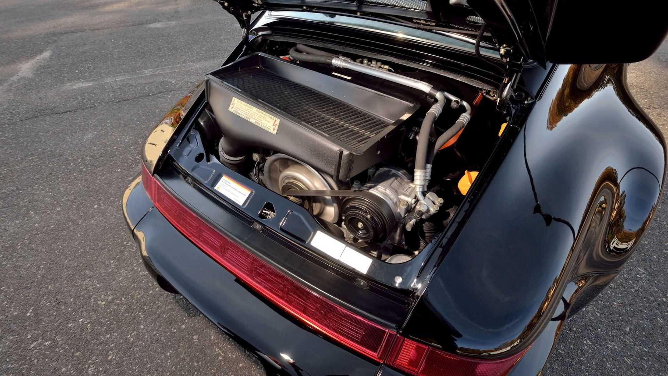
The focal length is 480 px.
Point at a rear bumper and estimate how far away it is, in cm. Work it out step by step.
Location: (233, 299)
Endpoints: (123, 209), (375, 374)
Size in the image = √((375 - 123)² + (374 - 209)²) = 301 px
Physical size ≈ 98.0 cm
Distance from the camera = focal length × physical size / size in the image = 480 × 98.0 / 301 = 156.3 cm
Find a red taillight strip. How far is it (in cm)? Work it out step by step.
Location: (315, 303)
Endpoints: (142, 180), (502, 375)
Size in the image = √((502 - 142)² + (375 - 180)²) = 409 px
Physical size ≈ 121.3 cm
Distance from the camera = focal length × physical size / size in the image = 480 × 121.3 / 409 = 142.4 cm
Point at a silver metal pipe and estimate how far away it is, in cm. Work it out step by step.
Location: (383, 75)
Endpoints: (332, 60), (432, 88)
Size in the image = √((432 - 332)² + (88 - 60)²) = 104 px
Physical size ≈ 39.6 cm
Distance from the camera = focal length × physical size / size in the image = 480 × 39.6 / 104 = 182.8 cm
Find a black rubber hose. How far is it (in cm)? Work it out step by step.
Location: (424, 140)
Endpoints: (418, 169), (429, 111)
Size in the image = √((429 - 418)² + (169 - 111)²) = 59 px
Physical size ≈ 19.1 cm
Distance from the camera = focal length × physical size / size in the image = 480 × 19.1 / 59 = 155.4 cm
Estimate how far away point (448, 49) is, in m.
1.768
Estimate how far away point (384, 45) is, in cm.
191.8
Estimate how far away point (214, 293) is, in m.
1.592
